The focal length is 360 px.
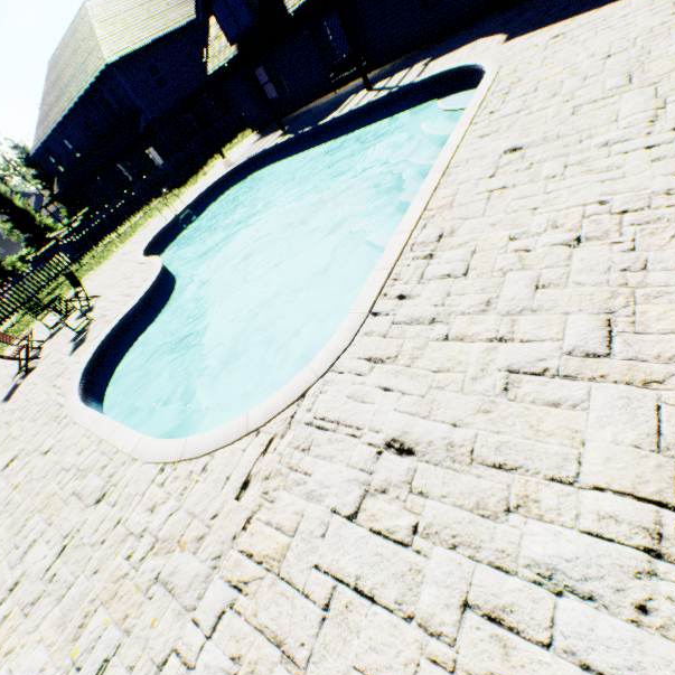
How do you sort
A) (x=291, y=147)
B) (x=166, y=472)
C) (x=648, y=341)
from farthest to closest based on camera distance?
(x=291, y=147) > (x=166, y=472) > (x=648, y=341)

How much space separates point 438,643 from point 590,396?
1916 mm

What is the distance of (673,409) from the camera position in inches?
93.5

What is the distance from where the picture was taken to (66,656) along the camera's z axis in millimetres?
3236

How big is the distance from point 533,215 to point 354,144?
11144mm

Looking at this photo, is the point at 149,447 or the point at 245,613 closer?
the point at 245,613

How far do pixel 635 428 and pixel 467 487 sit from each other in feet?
3.77

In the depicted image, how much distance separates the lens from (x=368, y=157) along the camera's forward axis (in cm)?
1372

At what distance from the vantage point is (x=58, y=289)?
54.0 ft

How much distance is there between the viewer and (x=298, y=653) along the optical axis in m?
2.43

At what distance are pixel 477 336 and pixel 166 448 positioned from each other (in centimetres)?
394

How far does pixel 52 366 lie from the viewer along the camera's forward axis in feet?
30.1

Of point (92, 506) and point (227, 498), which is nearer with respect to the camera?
point (227, 498)

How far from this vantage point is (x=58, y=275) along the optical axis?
17.9 meters

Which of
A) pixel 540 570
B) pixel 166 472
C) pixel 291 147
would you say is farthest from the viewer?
pixel 291 147

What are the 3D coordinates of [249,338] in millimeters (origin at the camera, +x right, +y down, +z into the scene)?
(-2609, 22, 10472)

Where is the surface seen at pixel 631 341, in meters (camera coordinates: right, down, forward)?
(2.24, 0.03, 2.78)

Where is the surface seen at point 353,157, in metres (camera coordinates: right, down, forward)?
(0.60, -7.12, 14.01)

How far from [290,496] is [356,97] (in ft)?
49.9

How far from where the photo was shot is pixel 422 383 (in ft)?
11.2

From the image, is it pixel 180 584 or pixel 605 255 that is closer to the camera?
pixel 180 584

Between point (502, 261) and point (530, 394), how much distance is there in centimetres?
176

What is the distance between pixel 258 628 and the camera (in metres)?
2.65
